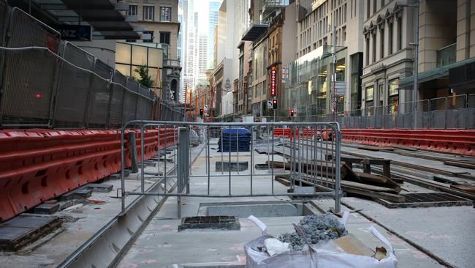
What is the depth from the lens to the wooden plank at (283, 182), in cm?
924.2
